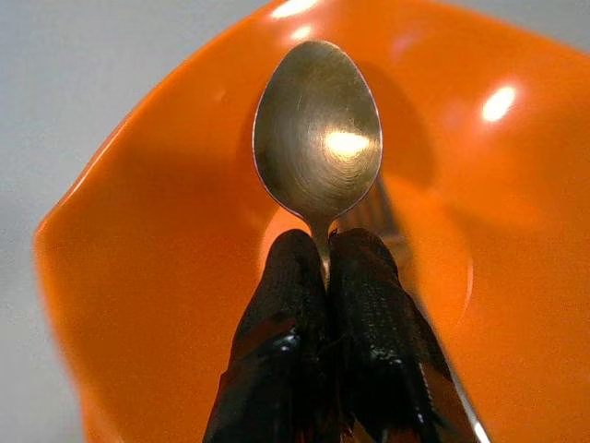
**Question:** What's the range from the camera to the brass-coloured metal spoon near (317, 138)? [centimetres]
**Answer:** Maybe 11.9 cm.

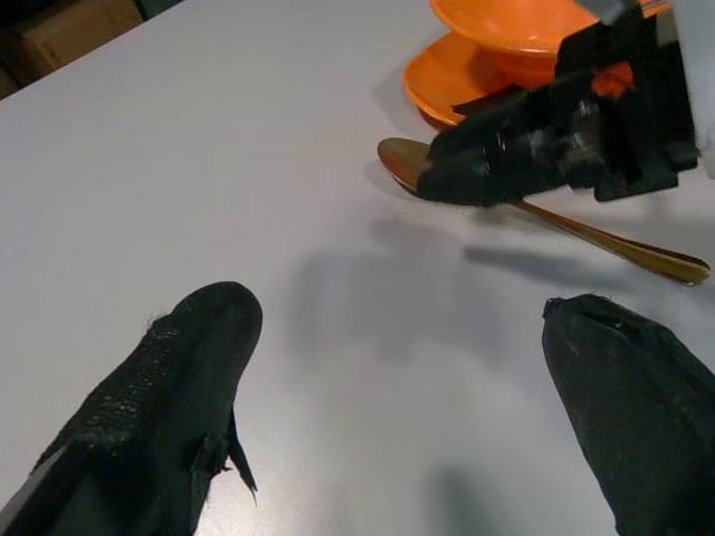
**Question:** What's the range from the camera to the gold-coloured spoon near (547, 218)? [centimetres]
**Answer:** Maybe 24.9 cm.

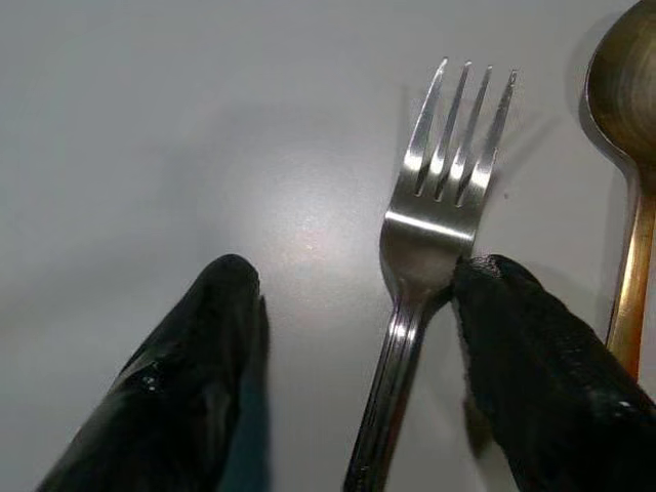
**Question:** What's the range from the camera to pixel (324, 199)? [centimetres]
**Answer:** Maybe 11.8 cm.

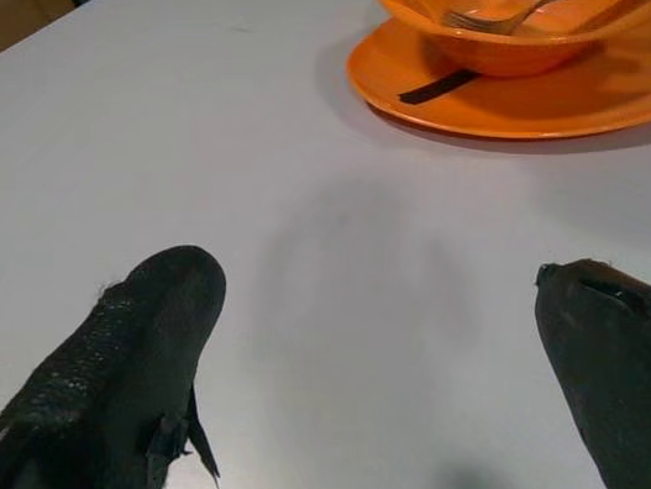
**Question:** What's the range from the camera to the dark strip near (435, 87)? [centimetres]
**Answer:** Maybe 32.9 cm.

